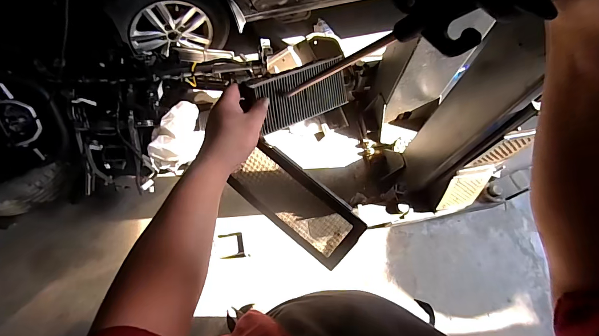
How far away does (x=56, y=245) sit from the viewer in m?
1.484

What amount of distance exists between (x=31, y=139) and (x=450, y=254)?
6.058ft

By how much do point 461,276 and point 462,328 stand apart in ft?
0.755

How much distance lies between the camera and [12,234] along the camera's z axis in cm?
144.6

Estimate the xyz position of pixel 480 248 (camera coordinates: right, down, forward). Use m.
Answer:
(0.826, 0.368, 1.445)

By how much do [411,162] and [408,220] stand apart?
0.809 ft

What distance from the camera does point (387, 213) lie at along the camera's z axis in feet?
4.440

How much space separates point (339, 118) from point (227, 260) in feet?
2.964

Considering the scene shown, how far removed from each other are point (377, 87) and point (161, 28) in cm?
106.9

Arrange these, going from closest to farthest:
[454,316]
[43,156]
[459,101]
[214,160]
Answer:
[214,160]
[459,101]
[43,156]
[454,316]

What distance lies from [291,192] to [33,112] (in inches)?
49.72

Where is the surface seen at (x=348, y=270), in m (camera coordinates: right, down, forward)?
(0.222, 0.463, 1.425)

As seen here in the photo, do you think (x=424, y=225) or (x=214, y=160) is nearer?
(x=214, y=160)

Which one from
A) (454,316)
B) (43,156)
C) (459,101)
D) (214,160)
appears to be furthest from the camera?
(454,316)

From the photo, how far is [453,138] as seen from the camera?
3.404 feet

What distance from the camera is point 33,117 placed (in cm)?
119.5

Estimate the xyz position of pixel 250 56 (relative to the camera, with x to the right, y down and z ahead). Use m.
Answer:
(-0.283, -0.640, 1.818)

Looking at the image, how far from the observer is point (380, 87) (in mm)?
1557

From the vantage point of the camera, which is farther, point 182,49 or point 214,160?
point 182,49

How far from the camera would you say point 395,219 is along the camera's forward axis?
1.345m

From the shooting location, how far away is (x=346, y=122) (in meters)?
1.685

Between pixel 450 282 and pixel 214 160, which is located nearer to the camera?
pixel 214 160

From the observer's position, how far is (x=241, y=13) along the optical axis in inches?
58.69
